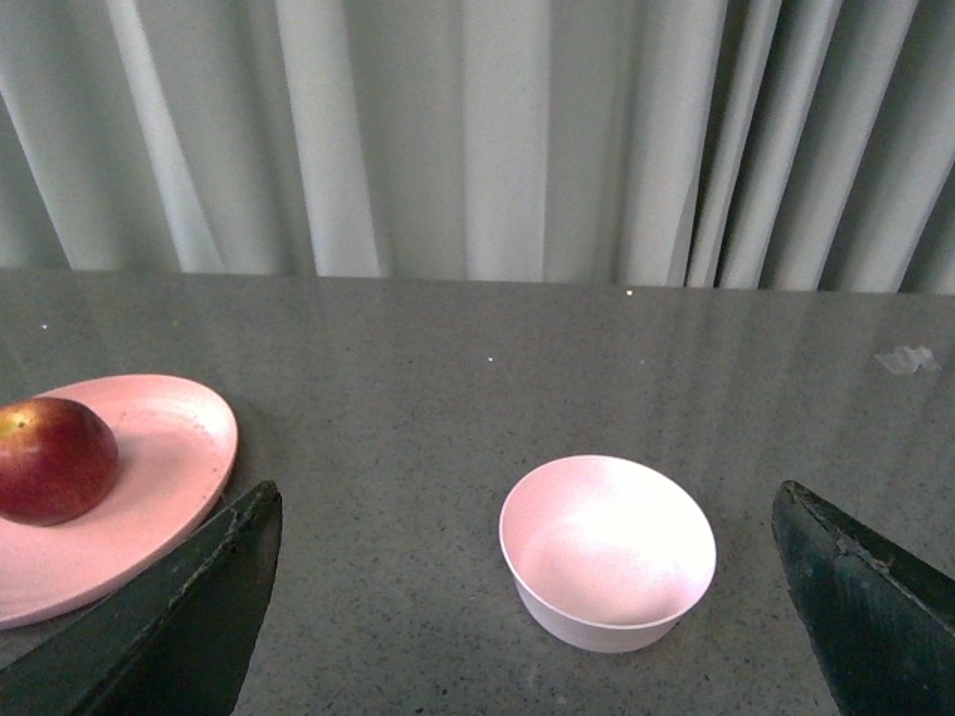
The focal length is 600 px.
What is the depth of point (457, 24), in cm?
57.7
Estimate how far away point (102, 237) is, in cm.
74.7
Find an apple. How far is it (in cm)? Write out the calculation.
Position in the image: (57, 446)
Opposite edges: (59, 399), (59, 522)
Span in the image = 522 - 399 = 123 px
True span: about 8.1 cm
Depth = focal length * true span / span in the image = 600 * 8.1 / 123 = 39.5 cm
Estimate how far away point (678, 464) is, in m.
0.453
